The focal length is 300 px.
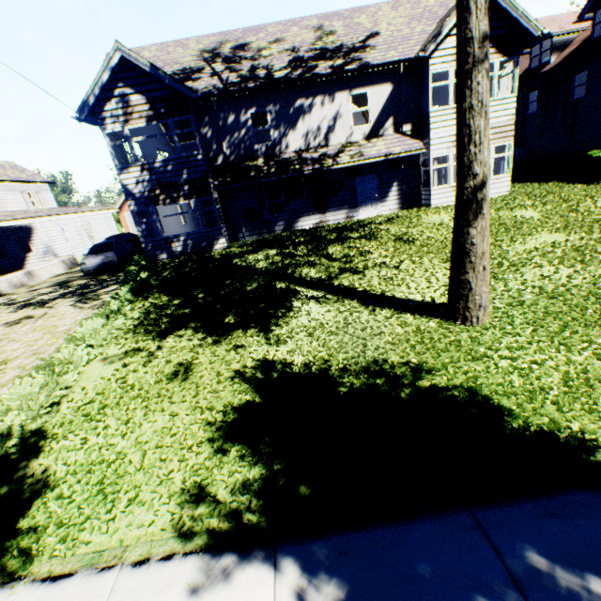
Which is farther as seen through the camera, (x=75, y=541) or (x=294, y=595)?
(x=75, y=541)

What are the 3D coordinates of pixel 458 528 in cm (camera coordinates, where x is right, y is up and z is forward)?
(169, -243, 321)

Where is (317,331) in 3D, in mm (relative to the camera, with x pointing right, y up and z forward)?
(418, -735, 7234)

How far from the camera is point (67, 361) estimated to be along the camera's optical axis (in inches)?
278

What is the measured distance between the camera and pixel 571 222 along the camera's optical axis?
10.6 metres

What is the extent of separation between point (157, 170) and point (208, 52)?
791cm

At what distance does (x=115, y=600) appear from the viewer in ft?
10.3

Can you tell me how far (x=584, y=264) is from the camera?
7.95 meters

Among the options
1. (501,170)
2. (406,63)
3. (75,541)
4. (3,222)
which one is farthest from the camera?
(3,222)

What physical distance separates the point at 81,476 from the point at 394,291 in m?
7.60

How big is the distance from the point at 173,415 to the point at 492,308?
7.11 meters

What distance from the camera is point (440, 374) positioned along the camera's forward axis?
5.30m

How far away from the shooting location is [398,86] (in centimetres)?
1464

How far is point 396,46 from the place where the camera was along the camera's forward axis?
48.4 feet

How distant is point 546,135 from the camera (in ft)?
74.7

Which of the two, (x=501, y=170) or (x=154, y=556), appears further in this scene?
(x=501, y=170)

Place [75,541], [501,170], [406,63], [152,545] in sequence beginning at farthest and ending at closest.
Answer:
[501,170] > [406,63] > [75,541] > [152,545]

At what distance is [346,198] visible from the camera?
16.3m

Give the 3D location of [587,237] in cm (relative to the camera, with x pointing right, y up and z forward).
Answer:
(898, 198, 941)

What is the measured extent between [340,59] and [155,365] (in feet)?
53.1

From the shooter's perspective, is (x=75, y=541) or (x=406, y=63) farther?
(x=406, y=63)

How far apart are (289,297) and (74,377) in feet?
18.2

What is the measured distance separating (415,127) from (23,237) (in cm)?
2768
